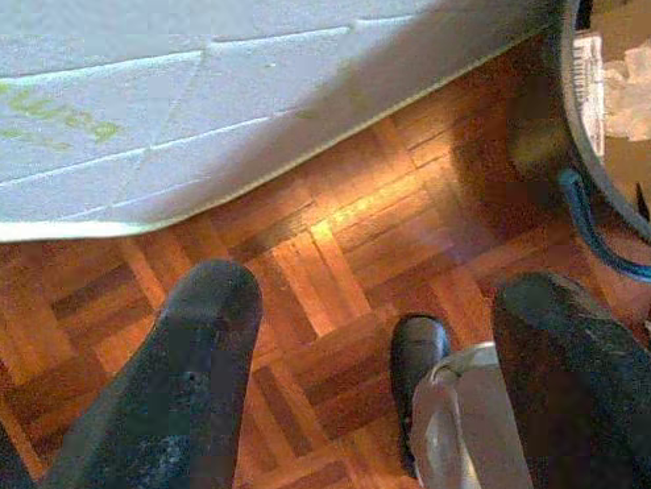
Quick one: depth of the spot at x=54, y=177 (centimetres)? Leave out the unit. 30.0
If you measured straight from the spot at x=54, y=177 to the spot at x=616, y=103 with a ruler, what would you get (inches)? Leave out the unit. 17.6
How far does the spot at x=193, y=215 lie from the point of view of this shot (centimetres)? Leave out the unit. 65.5
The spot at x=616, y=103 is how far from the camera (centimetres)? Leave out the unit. 46.5
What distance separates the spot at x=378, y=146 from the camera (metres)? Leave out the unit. 0.622
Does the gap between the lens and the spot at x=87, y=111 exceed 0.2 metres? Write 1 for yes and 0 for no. 1
